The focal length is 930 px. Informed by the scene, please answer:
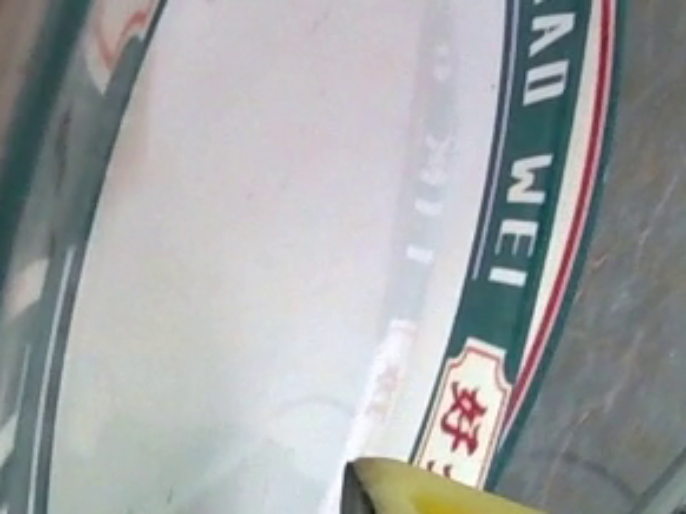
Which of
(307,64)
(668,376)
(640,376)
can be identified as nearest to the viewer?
(307,64)

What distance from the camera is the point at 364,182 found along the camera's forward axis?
0.524 feet

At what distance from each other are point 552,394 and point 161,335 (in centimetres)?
21.1

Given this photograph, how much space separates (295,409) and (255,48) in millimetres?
66

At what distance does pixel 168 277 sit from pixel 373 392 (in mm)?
66

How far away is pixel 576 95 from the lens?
198 millimetres

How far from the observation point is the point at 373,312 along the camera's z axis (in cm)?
17.4

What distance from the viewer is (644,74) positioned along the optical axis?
0.991 ft

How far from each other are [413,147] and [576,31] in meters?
0.047

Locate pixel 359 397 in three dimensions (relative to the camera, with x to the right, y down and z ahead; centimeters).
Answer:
(0.2, 2.6, 17.8)

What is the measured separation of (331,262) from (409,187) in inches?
0.90

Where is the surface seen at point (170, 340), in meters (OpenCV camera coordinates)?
(-0.024, 0.012, 0.130)

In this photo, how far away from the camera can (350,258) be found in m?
0.163

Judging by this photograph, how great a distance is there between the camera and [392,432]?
0.188 metres

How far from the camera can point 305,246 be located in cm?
15.1

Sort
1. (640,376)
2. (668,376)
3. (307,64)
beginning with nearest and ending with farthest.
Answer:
(307,64)
(640,376)
(668,376)

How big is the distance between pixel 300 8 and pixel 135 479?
0.071 metres

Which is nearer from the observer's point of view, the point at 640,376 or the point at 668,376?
the point at 640,376

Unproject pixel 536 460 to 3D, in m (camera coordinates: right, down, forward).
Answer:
(0.061, 0.065, 0.324)

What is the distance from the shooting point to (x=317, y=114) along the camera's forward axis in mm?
143

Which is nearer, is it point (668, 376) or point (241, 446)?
point (241, 446)

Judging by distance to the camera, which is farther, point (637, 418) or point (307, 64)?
point (637, 418)

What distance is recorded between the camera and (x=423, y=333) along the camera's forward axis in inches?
7.42
